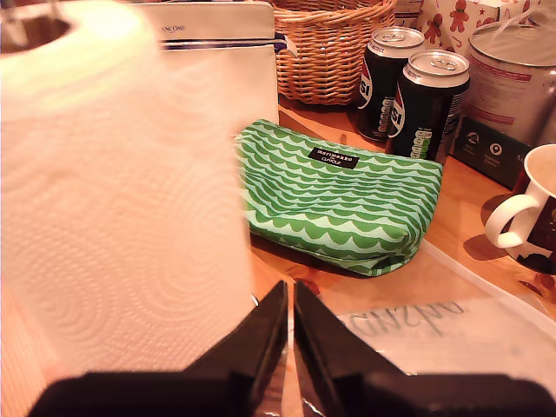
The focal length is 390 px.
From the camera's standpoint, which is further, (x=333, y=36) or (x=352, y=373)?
(x=333, y=36)

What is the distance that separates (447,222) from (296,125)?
22.6cm

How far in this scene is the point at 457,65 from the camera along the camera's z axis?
36.5 cm

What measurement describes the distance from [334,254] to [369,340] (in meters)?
0.068

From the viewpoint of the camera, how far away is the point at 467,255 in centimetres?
34.6

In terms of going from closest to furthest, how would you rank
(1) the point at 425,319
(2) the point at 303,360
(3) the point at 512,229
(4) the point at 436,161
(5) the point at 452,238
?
(2) the point at 303,360 → (1) the point at 425,319 → (3) the point at 512,229 → (5) the point at 452,238 → (4) the point at 436,161

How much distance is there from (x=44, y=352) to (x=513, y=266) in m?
0.379

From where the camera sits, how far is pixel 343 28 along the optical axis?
449mm

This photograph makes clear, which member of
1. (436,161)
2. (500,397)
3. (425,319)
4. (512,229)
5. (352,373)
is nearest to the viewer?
(500,397)

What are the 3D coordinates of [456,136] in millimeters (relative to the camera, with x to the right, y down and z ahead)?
(189, -81, 432)

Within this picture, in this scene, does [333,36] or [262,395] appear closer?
[262,395]

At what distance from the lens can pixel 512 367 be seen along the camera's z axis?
0.890ft

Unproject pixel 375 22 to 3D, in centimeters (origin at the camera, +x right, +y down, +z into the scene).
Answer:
(10.7, -21.9, 45.9)

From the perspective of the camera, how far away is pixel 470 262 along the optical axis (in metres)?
0.340

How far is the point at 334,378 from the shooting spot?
74mm

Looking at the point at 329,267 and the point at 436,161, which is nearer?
the point at 329,267

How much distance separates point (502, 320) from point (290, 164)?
23.7 centimetres

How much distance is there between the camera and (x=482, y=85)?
384 millimetres

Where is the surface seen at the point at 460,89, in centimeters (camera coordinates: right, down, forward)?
(15.9, -11.0, 35.8)

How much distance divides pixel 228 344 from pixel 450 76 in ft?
1.136

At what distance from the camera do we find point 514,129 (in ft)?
1.278

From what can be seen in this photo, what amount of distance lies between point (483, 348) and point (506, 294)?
56 millimetres

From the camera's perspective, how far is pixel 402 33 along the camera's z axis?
0.417 m
